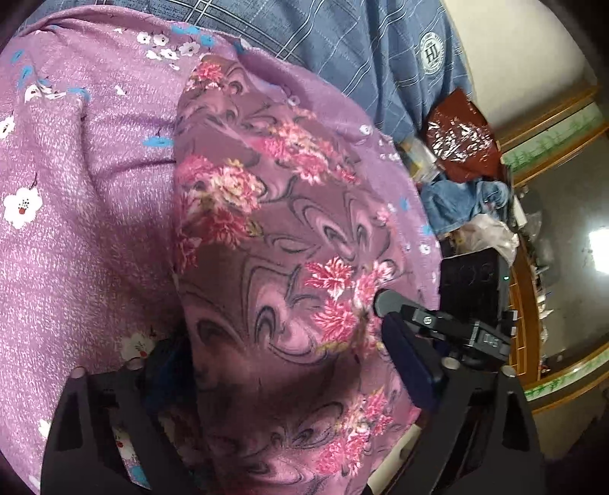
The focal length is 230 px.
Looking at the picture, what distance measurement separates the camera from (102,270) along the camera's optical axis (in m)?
0.087

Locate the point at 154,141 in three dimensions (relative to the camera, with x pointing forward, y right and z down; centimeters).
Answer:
(12.6, -9.3, -7.3)

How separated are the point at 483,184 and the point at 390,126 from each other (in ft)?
1.219

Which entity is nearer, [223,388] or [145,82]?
[223,388]

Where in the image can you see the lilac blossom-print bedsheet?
[83, 182]

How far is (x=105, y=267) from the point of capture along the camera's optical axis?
88 mm

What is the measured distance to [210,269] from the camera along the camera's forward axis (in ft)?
0.293

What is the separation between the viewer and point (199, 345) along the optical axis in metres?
0.082

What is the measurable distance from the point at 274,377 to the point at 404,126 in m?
0.644

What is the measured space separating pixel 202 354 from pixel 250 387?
23mm

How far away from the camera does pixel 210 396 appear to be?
7.4cm

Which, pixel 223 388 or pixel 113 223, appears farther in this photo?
pixel 113 223

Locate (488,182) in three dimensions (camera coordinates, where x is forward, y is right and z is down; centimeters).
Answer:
(53.2, 62.3, -21.6)

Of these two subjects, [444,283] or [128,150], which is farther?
[444,283]

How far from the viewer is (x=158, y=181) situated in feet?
0.399

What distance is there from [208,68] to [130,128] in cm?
6.8

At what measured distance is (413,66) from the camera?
34.1cm

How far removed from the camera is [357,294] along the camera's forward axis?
122mm
